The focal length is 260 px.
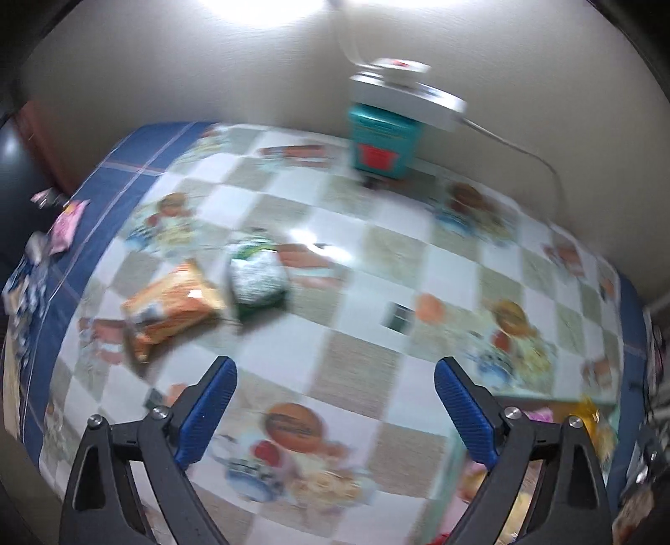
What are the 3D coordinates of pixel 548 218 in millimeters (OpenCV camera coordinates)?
(348, -113, 297)

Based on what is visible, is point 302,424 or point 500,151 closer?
point 302,424

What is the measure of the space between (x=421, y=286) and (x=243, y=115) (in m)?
0.388

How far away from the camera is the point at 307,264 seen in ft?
0.815

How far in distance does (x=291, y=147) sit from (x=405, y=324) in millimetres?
285

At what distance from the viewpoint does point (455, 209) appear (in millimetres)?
292

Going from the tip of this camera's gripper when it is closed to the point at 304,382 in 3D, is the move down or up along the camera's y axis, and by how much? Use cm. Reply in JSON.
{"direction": "down", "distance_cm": 4.3}

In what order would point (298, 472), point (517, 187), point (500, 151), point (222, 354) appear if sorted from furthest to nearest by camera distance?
point (517, 187) → point (500, 151) → point (222, 354) → point (298, 472)

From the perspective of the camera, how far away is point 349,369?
0.209m

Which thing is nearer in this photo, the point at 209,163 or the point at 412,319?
the point at 412,319

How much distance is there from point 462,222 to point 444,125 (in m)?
0.121

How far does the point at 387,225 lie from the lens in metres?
0.273

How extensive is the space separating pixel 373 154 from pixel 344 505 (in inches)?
14.29

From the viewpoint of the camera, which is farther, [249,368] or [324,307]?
[324,307]

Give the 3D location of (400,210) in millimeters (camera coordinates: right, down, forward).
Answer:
(78, -90, 284)

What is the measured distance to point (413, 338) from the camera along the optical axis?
222 millimetres

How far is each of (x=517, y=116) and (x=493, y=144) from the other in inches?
2.30

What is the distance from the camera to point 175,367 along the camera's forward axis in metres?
0.198

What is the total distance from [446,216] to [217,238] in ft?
0.879

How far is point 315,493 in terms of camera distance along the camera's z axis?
0.531 feet

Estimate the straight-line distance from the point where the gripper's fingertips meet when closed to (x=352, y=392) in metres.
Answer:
0.089

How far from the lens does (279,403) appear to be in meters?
0.194

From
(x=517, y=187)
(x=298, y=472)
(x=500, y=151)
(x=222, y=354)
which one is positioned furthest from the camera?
(x=517, y=187)

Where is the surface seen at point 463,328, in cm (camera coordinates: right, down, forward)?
(12.7, 3.9, 22.7)

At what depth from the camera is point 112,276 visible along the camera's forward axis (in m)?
0.232

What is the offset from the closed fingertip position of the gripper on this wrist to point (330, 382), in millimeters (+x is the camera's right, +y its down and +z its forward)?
(-2, 43, 73)

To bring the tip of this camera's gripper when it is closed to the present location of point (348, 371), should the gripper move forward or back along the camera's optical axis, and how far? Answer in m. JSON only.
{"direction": "forward", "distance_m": 0.077}
